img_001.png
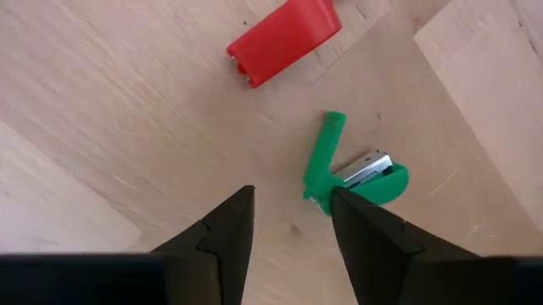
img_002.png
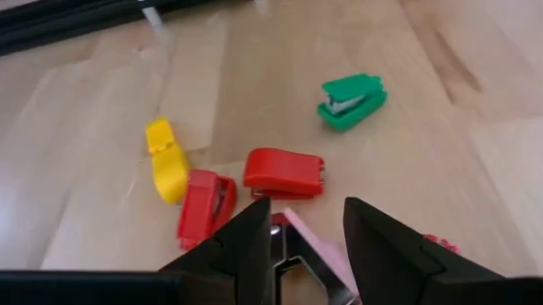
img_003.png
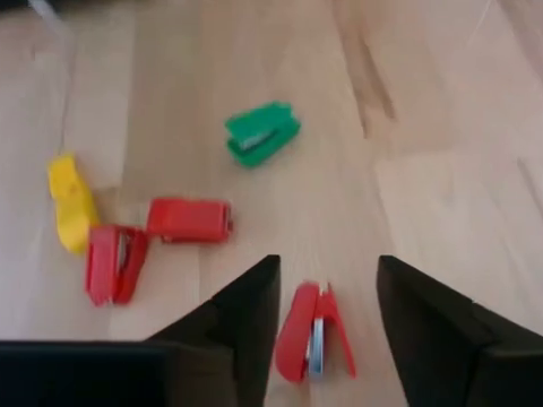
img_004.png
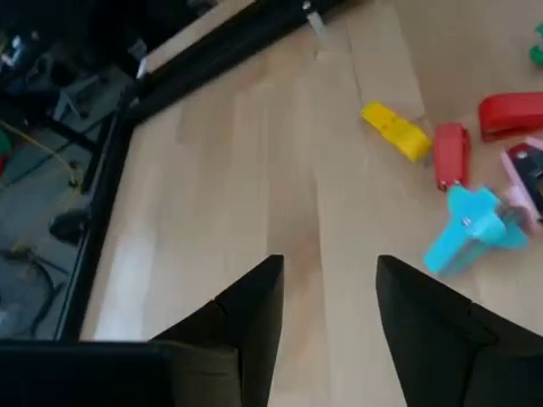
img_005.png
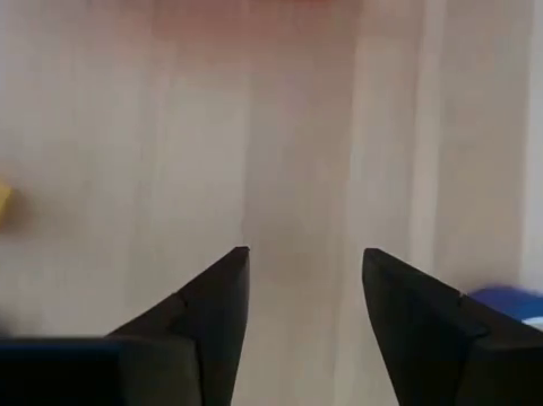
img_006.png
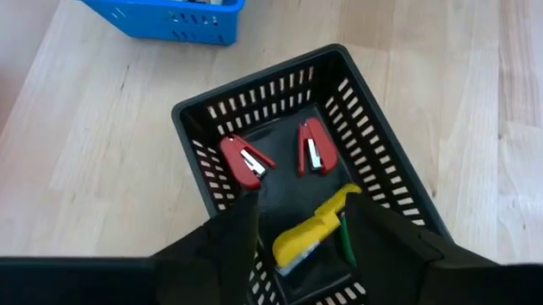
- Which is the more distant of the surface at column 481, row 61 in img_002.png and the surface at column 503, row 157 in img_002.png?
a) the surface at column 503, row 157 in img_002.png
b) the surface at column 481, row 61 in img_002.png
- b
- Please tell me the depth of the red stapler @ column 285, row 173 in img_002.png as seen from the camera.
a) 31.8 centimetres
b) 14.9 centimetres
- b
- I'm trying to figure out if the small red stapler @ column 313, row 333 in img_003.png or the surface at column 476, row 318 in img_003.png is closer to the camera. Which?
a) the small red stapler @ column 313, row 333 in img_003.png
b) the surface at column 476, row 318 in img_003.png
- b
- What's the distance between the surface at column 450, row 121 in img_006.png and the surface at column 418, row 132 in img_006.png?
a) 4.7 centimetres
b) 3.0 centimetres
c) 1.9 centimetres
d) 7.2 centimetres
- b
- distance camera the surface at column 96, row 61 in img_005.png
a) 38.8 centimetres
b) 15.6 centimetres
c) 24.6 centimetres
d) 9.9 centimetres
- b
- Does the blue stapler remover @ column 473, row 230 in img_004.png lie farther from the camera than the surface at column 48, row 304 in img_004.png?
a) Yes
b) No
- b
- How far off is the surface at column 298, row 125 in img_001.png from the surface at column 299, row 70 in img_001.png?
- 2.0 centimetres
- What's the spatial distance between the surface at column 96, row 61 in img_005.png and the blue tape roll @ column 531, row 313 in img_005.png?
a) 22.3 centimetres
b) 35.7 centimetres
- a
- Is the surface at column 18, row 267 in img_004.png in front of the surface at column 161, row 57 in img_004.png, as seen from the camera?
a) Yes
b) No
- b
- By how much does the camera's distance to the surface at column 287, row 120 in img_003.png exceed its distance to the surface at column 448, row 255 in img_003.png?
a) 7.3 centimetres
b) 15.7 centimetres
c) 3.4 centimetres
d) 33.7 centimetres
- c
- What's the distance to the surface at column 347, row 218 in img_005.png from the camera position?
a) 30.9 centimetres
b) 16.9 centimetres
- b
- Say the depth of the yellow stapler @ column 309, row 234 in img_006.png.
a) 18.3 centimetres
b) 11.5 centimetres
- a
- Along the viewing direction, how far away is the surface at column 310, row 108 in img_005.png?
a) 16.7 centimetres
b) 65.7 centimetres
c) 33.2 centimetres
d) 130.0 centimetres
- a
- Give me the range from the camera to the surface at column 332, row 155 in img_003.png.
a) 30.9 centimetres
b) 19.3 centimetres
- b
